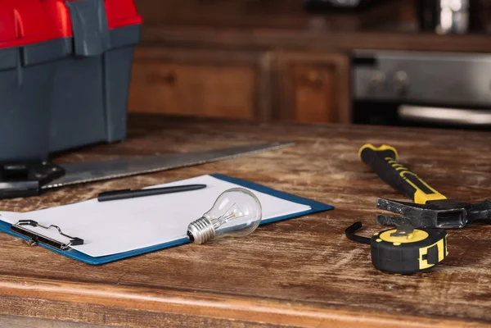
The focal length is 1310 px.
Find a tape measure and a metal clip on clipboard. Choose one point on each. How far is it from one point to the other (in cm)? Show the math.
Tape measure: at (403, 248), depth: about 151.0 cm
Metal clip on clipboard: at (42, 238), depth: about 165.0 cm
Difference across the image: about 43.9 cm
Depth difference = 165.0 - 151.0 = 14.0 cm
Total distance = sqrt(difference across the image^2 + depth difference^2) = sqrt(43.9^2 + 14.0^2) = 46.1 cm
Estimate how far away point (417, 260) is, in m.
1.509
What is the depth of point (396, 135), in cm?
218.4
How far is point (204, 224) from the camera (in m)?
1.631
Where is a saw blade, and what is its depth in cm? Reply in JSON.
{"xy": [152, 164], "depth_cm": 199.4}
